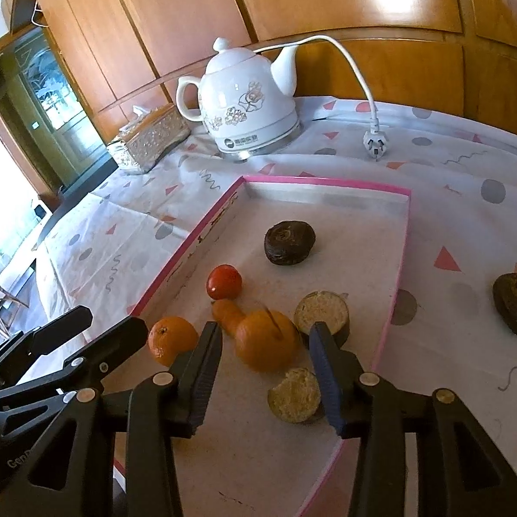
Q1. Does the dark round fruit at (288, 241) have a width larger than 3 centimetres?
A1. Yes.

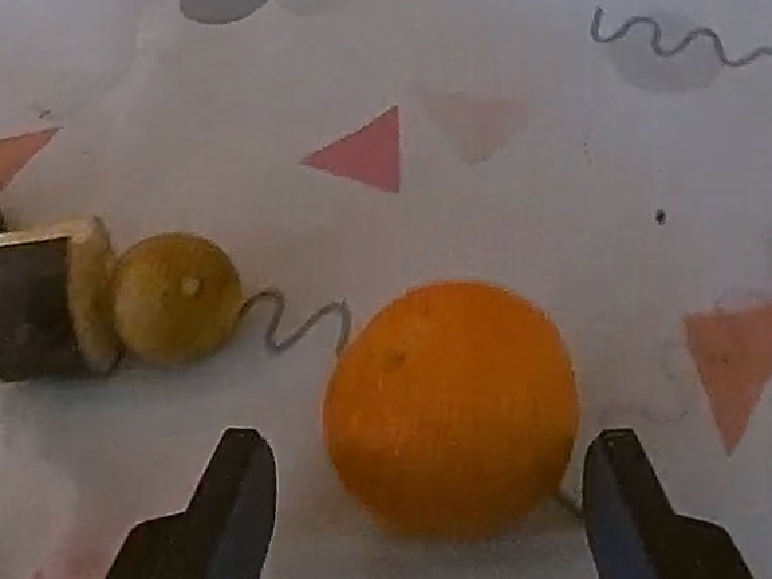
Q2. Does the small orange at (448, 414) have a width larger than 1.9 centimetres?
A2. Yes.

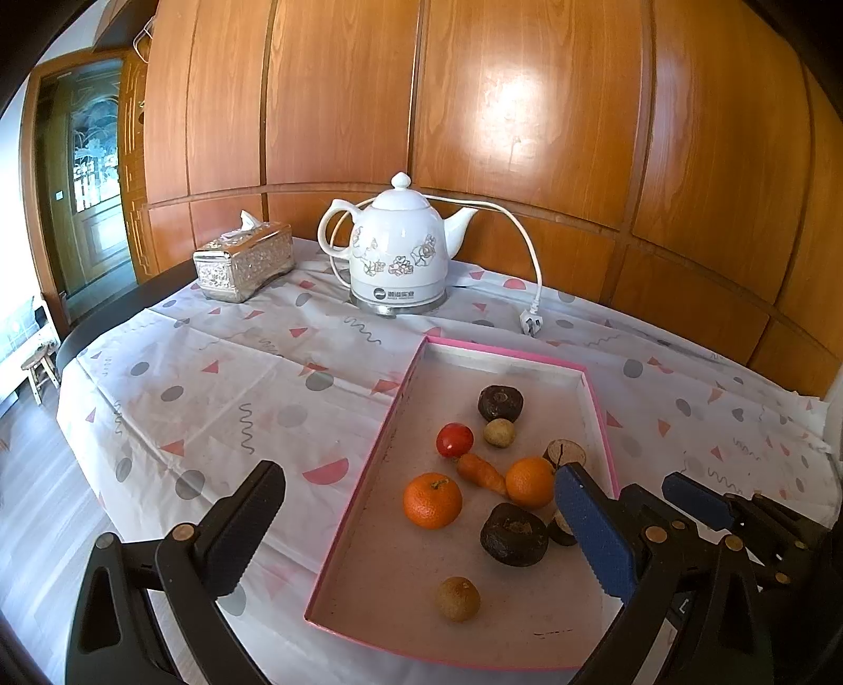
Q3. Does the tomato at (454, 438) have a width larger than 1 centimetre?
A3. Yes.

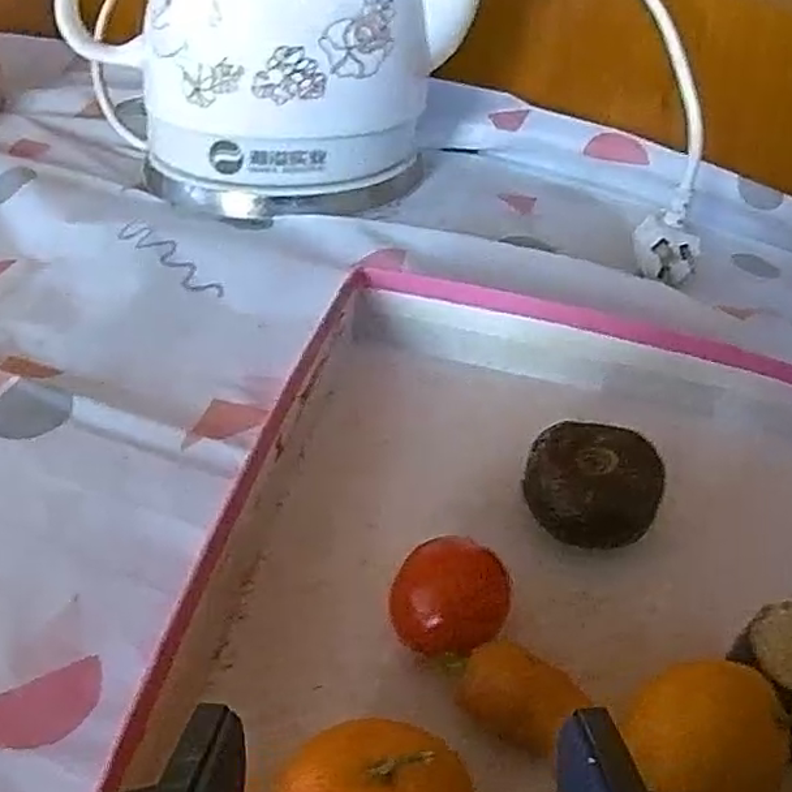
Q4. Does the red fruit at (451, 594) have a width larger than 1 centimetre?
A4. Yes.

